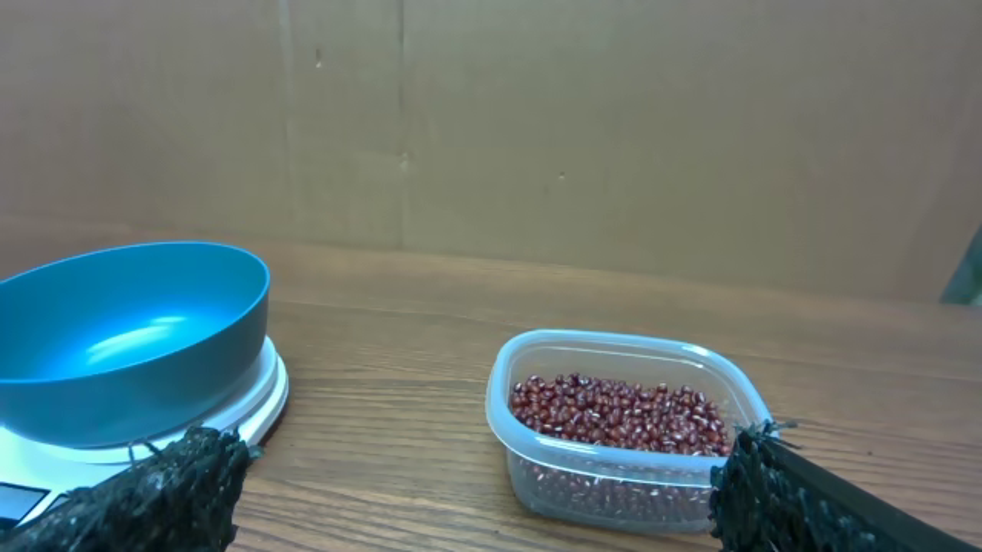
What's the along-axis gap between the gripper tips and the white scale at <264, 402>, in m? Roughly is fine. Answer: 0.20 m or so.
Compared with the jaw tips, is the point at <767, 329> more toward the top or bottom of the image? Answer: The point at <767, 329> is nearer the top of the image than the jaw tips.
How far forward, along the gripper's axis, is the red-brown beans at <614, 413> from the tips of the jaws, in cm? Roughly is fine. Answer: Looks like 18 cm.
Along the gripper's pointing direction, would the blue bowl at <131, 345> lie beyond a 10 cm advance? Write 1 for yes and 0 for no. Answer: 1
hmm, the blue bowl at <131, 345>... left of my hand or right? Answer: Left, judging by the image.
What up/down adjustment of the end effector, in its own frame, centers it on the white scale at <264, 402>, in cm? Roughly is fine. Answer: It's 15 cm down in the gripper's frame.
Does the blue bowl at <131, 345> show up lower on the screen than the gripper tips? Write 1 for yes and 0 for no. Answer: 0.
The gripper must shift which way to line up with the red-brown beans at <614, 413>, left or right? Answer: Should be right.
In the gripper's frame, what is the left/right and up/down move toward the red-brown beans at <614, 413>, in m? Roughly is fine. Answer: You'd move 0.08 m right and 0.14 m down.
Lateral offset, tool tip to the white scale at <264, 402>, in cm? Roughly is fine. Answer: From here, 15 cm left.
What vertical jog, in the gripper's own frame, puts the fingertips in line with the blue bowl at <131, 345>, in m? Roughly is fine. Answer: Move the gripper 0.13 m down.
